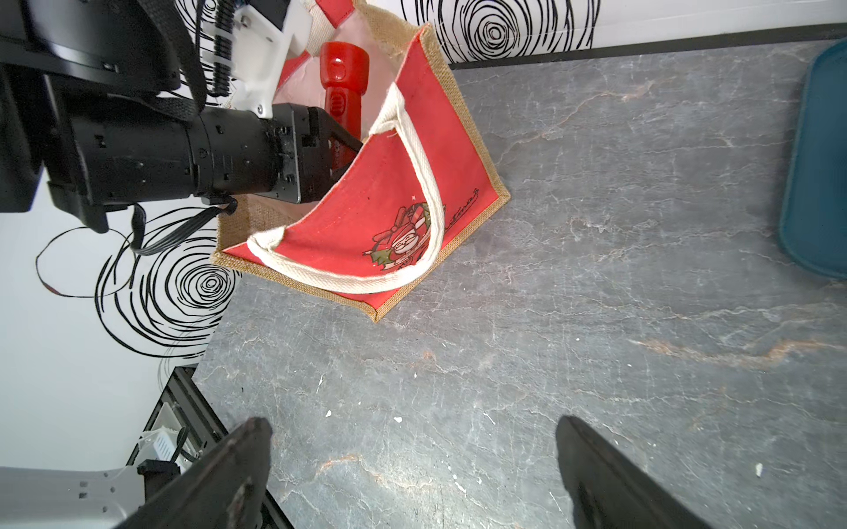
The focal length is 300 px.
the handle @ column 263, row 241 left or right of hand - left
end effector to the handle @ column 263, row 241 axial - 14.5 cm
